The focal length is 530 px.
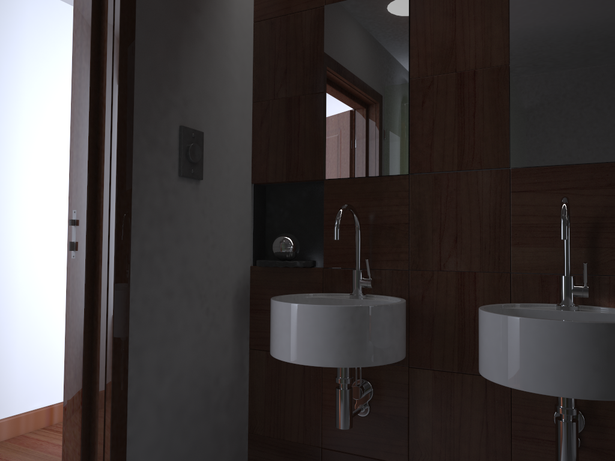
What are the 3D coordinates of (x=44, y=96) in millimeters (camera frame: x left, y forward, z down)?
(1501, 3036, -762)

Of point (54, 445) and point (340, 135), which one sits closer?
point (340, 135)

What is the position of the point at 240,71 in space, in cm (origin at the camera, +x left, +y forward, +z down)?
(25, 201, -60)

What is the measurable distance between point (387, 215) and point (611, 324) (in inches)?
31.5

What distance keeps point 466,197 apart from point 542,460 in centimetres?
80

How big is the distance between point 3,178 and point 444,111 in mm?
2333

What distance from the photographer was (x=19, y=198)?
290 centimetres

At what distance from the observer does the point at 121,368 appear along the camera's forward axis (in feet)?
4.87

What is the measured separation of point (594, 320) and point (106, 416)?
1350 millimetres

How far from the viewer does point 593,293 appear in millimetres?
1503

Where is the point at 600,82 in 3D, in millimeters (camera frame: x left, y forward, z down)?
(-831, 1509, -419)

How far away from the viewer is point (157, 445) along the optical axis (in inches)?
63.2

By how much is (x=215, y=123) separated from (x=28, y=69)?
171cm

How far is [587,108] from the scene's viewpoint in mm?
1524

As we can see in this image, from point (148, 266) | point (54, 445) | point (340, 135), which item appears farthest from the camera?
point (54, 445)

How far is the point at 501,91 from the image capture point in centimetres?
164

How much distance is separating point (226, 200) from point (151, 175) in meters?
0.37

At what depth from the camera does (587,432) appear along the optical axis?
1498 mm

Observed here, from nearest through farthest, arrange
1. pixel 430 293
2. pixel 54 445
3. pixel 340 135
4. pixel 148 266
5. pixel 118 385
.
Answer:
pixel 118 385, pixel 148 266, pixel 430 293, pixel 340 135, pixel 54 445

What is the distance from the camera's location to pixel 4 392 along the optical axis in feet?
9.24

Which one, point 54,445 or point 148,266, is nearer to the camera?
point 148,266

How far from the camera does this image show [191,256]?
175 centimetres

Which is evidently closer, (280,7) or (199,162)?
(199,162)
